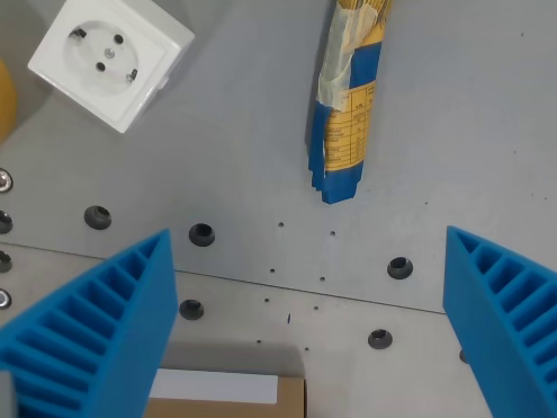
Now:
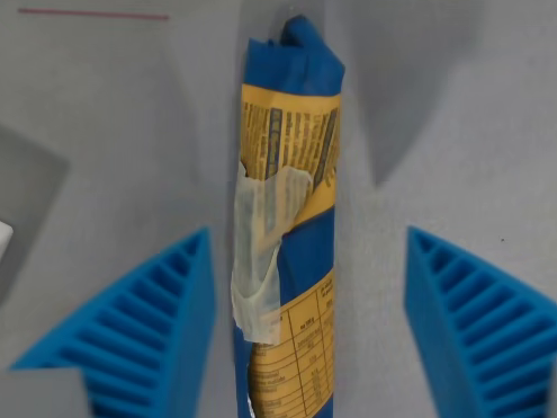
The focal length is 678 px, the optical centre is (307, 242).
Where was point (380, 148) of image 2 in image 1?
[411, 13]
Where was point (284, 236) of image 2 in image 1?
[355, 49]
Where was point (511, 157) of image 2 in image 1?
[482, 28]
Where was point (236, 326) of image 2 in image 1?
[319, 104]
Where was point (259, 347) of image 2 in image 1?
[333, 112]
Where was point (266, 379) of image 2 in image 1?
[333, 132]
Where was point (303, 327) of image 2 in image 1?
[357, 107]
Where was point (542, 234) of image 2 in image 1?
[494, 78]
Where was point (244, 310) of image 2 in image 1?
[328, 89]
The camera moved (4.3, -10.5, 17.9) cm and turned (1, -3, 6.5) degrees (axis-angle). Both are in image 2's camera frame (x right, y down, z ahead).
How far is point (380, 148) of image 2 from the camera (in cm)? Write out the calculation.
In image 1: (411, 13)
Lens distortion: small
Without the rotation = (411, 13) rotated by (-1, 3, -6.5) degrees = (421, 12)
Disparity in y = 12 − 148 = -136 px
Pixels from centre = 12 − 242 = -230 px
Depth = (focal length × move down − pixels from centre × move ahead) / disparity = (678 × (-10.5) − (-230) × 17.9) / (-136) = (-7119 − (-4117)) / (-136) = -3002 / (-136) = 22.1 cm
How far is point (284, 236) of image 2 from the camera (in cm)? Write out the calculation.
In image 1: (355, 49)
Lens distortion: small
Without the rotation = (355, 49) rotated by (-1, 3, -6.5) degrees = (369, 55)
Disparity in y = 55 − 236 = -181 px
Pixels from centre = 55 − 242 = -187 px
Depth = (focal length × move down − pixels from centre × move ahead) / disparity = (678 × (-10.5) − (-187) × 17.9) / (-181) = (-7119 − (-3347.3)) / (-181) = -3771.7 / (-181) = 20.8 cm
